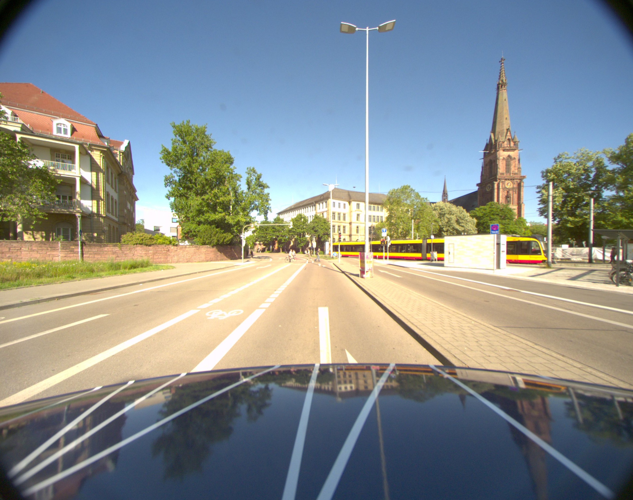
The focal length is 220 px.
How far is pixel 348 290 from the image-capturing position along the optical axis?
30.2 ft

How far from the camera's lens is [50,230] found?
89.7ft

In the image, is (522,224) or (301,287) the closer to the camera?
(301,287)

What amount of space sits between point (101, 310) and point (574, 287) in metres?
18.3

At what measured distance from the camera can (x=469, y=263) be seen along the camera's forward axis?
60.5 ft

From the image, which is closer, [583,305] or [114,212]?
[583,305]

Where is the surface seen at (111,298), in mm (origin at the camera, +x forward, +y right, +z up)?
(8728, -8087, -1797)

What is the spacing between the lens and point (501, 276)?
1391 cm

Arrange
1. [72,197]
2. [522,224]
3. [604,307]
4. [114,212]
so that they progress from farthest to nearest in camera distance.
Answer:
[522,224] > [114,212] > [72,197] > [604,307]

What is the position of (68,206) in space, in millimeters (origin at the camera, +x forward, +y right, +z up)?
(27401, -30773, 5716)

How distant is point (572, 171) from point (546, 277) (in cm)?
4499

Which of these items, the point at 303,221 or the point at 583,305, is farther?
the point at 303,221

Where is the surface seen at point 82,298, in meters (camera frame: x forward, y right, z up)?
(8.79, -9.28, -1.82)

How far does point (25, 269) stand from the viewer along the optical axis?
11.8 m

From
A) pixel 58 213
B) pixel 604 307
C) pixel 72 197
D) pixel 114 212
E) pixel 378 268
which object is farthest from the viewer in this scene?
pixel 114 212

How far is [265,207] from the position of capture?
34.3 meters

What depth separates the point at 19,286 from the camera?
9619mm

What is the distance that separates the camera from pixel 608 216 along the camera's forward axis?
35662mm

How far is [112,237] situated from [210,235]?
56.0 feet

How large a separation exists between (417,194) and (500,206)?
37173 millimetres

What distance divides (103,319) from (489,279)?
16819 millimetres

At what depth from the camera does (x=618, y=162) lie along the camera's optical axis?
126 feet

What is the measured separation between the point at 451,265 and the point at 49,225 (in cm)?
4559
